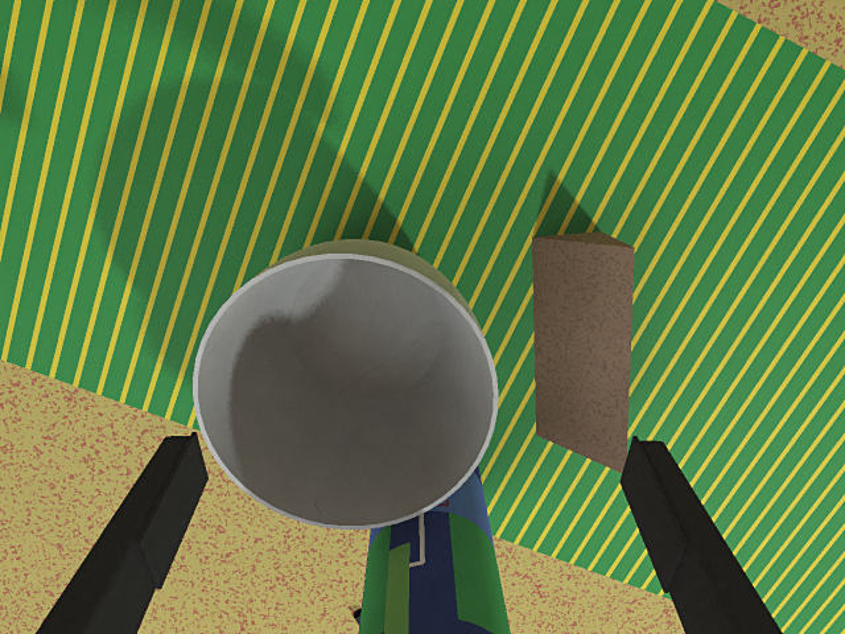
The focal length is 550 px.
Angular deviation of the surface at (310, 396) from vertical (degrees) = 23
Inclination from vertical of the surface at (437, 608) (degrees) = 0
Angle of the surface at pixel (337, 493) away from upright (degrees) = 2
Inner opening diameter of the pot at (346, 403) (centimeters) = 9.9
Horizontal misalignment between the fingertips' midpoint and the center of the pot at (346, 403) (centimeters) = 2.5
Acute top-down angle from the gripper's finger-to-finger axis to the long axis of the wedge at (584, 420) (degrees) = 84
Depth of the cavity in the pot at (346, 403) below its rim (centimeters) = 7.5
